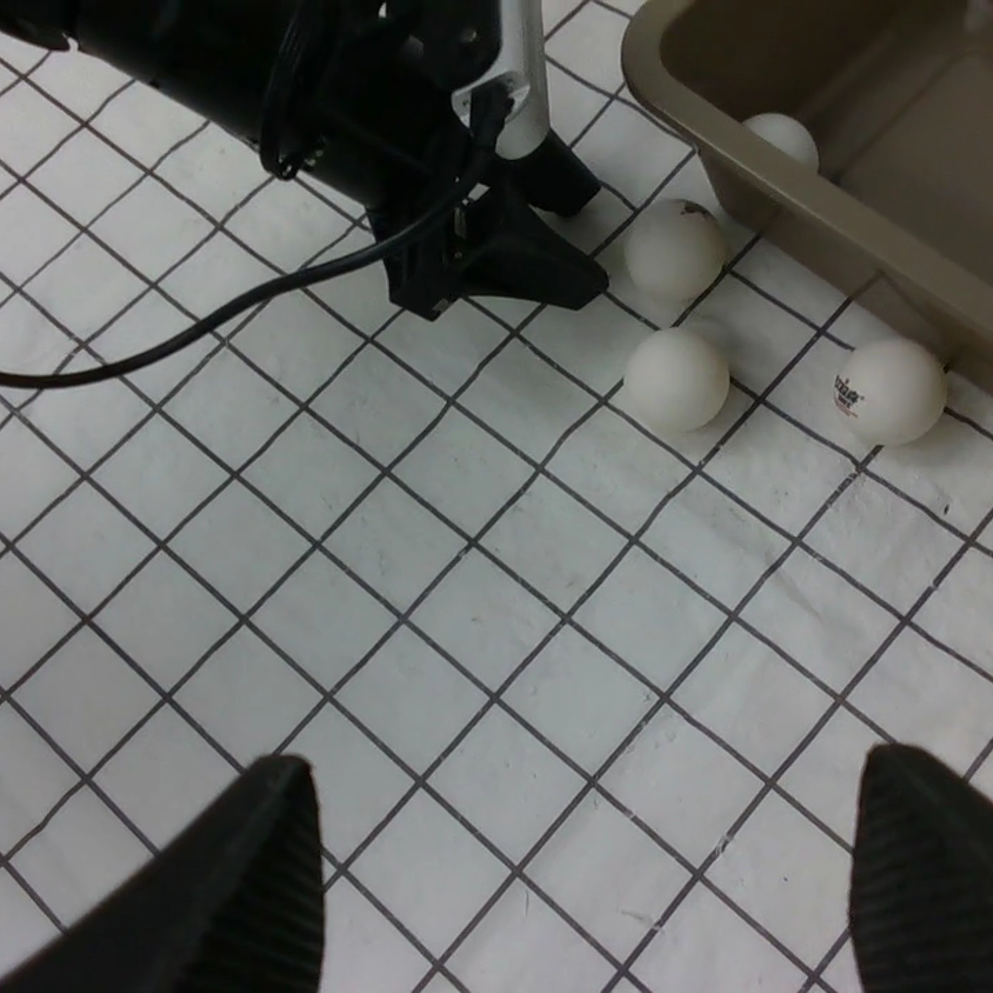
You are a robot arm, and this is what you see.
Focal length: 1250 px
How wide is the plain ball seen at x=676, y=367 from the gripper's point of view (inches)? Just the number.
1.4

